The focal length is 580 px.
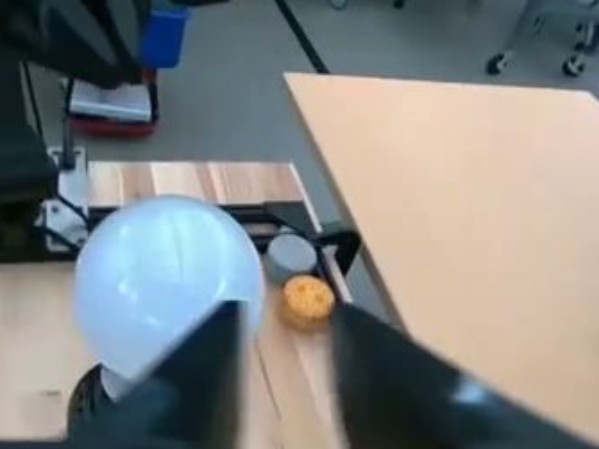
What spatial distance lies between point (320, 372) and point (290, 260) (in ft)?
0.464

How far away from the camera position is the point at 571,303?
829 mm

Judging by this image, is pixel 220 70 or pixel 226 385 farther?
pixel 220 70

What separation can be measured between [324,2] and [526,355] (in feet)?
10.322

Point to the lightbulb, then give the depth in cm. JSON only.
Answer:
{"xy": [168, 279], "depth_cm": 15.6}

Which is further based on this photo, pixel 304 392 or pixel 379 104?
pixel 379 104

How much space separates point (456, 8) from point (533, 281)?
3.497 metres

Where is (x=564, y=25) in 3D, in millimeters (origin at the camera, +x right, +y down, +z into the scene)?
(1753, -1330, 4073)

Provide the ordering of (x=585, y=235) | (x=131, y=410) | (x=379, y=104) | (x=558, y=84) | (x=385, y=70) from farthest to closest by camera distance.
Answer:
(x=558, y=84), (x=385, y=70), (x=379, y=104), (x=585, y=235), (x=131, y=410)

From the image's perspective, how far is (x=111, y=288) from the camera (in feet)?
0.511

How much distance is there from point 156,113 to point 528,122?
1.439 meters

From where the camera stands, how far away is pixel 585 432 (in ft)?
2.229

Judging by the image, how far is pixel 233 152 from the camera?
2268 mm

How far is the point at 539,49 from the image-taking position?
3731mm

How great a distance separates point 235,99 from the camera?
2.539 m

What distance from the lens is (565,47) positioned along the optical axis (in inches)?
151.77

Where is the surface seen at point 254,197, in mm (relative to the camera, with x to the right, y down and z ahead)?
(-66, -38, 830)

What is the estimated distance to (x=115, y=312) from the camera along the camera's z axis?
15.5cm
